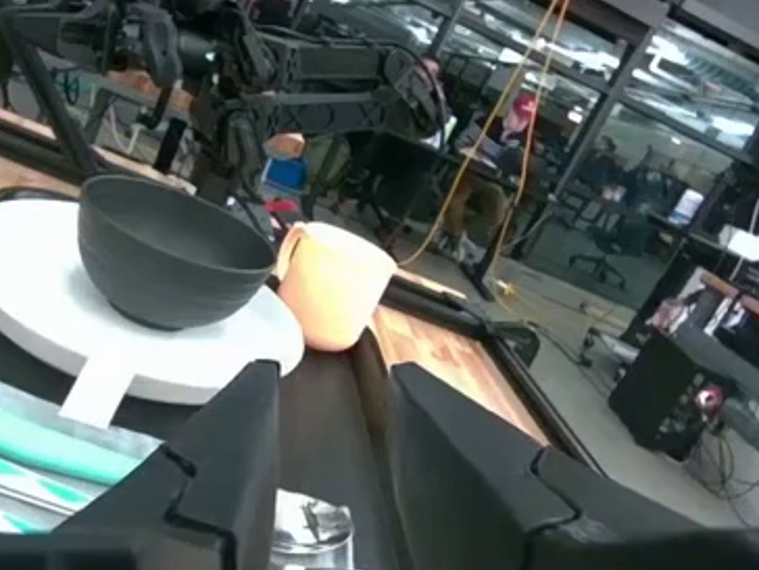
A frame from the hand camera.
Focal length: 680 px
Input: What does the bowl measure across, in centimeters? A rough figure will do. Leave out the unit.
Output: 12
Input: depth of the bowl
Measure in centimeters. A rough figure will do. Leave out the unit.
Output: 43
